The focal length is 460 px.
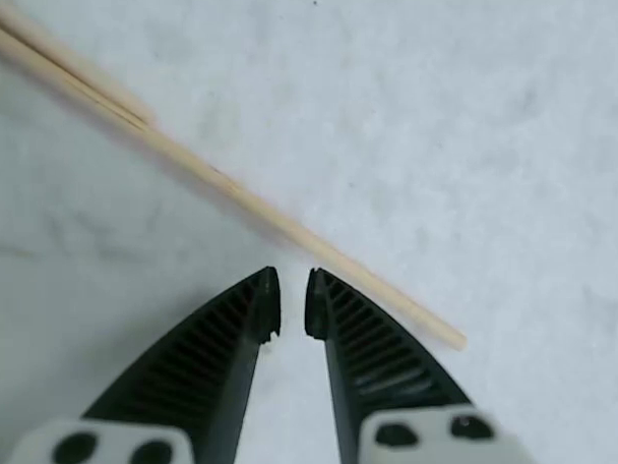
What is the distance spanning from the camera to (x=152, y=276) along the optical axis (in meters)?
0.15

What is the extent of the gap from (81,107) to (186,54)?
3.7 centimetres

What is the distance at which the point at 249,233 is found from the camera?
156mm

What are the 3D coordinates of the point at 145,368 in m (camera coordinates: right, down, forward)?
(-0.033, 0.028, 0.093)

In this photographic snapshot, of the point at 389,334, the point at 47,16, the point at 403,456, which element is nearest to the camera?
the point at 403,456

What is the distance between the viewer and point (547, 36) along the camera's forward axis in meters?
0.19

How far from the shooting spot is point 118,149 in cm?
14.7

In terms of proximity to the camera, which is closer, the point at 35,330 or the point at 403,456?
the point at 403,456

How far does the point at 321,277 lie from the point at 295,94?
0.07 m

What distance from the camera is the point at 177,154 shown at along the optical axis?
151 millimetres

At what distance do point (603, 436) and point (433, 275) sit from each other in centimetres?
11.5

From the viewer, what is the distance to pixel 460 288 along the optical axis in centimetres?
17.6

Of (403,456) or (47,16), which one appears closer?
(403,456)

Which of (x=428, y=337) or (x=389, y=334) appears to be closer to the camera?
(x=389, y=334)

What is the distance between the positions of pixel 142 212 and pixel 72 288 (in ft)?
0.10

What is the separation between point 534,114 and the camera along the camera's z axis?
0.19 m

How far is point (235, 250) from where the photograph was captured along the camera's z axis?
0.15m

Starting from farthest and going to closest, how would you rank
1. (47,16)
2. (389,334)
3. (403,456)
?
(47,16) → (389,334) → (403,456)

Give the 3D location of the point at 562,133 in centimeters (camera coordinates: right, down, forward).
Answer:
(10.4, -4.0, 18.7)

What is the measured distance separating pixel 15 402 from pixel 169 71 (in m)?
0.11

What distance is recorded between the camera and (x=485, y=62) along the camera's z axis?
181mm

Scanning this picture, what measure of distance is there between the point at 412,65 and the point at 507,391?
0.440ft

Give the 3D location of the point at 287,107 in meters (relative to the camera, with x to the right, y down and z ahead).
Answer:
(-0.008, -0.044, 0.161)
